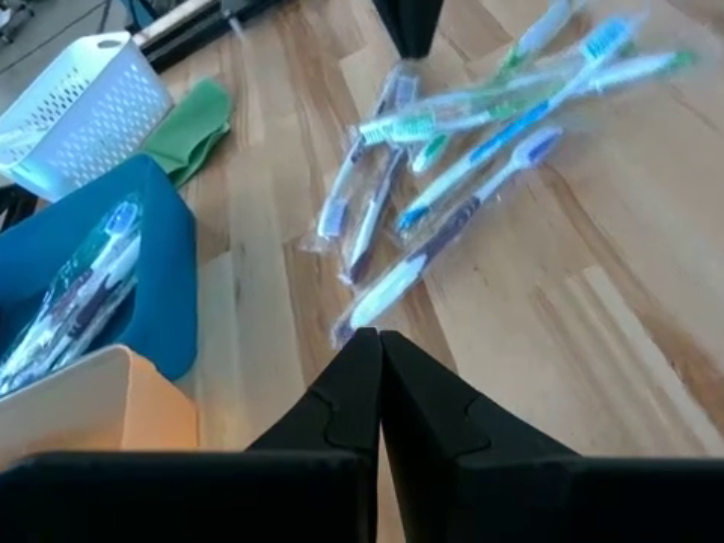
Input: What's the range from the camera to pixel (364, 193)? A rough figure will do. Don't use digits.
Output: fourteen inches
Input: Which of pixel (530, 429) and pixel (647, 391) is the camera farther from?
Output: pixel (647, 391)
Input: I'd like the distance from the camera to pixel (518, 266). A rough figure will do. Don't use digits.
Output: eleven inches
Input: Let me know whether pixel (190, 267) is farther from the camera than 20 inches. Return a boolean.
Output: false
Input: Guess how far pixel (696, 165) is from the lens. A rough figure will do. Don't use digits.
Output: eleven inches
Input: Depth to pixel (353, 174), please. A rough figure will do. Don't use digits.
Output: fifteen inches
Input: How much distance lies between pixel (190, 267) and pixel (353, 174), point to point? A rough figure will do. Don't use digits.
Output: six inches
